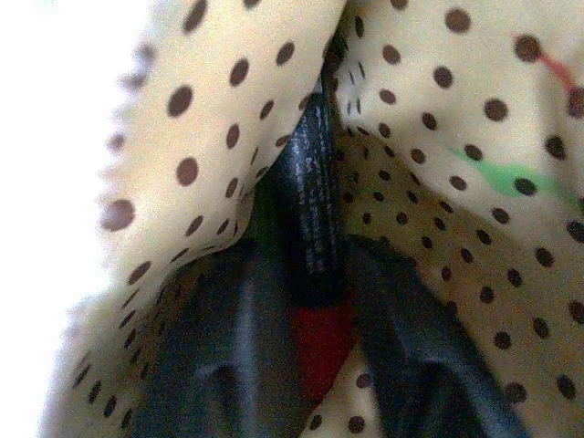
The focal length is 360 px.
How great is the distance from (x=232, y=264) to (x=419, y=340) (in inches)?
1.53

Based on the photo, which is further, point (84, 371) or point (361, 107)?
point (361, 107)

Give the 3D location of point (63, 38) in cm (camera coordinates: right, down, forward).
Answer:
(-3.1, -2.5, 4.9)

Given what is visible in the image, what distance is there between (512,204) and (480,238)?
0.043ft

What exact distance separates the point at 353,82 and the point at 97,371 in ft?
0.280

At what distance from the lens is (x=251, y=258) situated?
0.257ft

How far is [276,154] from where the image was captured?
8.8 cm

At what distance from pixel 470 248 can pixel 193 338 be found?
6.9 cm

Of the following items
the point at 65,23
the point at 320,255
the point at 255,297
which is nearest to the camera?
the point at 65,23

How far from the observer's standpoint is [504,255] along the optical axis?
0.272 feet

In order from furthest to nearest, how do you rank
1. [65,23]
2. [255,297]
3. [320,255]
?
[320,255] → [255,297] → [65,23]

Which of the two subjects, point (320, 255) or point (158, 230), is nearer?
point (158, 230)

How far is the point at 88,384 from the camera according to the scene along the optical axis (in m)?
0.067

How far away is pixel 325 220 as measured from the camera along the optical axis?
0.310ft

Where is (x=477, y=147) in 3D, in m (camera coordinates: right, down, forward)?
(0.039, -0.015, 0.073)

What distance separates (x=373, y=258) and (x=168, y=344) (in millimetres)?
46

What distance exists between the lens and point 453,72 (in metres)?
0.069

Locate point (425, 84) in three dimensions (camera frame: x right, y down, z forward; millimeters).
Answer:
(28, -28, 73)

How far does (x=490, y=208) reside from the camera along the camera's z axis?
0.261ft

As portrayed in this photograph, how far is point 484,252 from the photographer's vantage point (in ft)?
0.287

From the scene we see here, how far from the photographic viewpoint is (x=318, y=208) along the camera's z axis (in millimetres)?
93
